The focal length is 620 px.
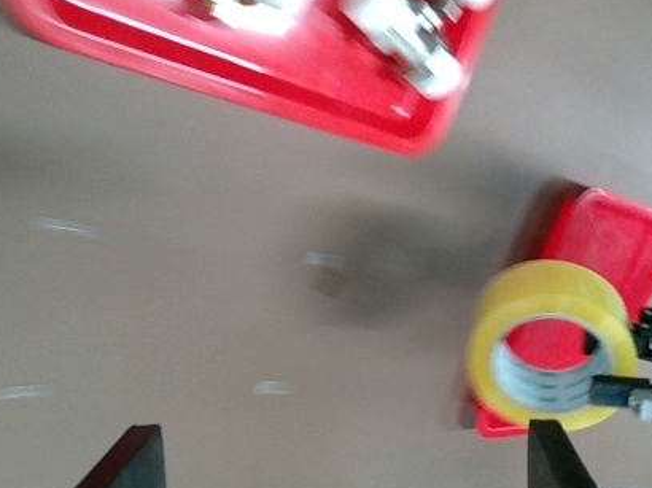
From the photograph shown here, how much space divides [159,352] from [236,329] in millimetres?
63

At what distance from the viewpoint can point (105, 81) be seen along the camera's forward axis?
403 millimetres

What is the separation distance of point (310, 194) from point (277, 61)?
116 millimetres

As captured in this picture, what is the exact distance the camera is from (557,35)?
1.894 feet

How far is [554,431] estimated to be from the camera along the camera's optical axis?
138mm

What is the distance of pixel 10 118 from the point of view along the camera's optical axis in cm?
38.6

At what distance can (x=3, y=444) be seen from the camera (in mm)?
477

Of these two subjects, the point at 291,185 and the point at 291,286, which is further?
the point at 291,286

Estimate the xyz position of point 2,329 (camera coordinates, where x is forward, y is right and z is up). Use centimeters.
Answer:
(44.0, -21.6, -5.7)

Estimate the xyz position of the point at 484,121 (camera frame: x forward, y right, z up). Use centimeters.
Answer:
(57.6, 15.3, 11.8)

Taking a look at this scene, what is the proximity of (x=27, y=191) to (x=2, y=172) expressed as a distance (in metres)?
0.019

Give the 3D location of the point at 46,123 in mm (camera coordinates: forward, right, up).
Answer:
(396, -173, 76)

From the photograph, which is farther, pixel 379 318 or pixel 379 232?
pixel 379 318

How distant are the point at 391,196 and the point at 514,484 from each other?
0.568m

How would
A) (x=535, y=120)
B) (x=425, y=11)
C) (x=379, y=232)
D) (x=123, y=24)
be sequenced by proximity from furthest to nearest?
(x=535, y=120) > (x=379, y=232) > (x=425, y=11) > (x=123, y=24)

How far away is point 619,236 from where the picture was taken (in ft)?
2.469

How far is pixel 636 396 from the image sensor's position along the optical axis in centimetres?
39.8

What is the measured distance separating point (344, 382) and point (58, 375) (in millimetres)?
266

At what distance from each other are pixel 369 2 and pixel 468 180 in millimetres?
229

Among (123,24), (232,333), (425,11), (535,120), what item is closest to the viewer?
(123,24)

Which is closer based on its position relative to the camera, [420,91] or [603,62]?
[420,91]

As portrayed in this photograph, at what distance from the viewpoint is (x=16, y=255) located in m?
0.423

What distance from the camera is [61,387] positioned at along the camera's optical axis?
47.9 centimetres
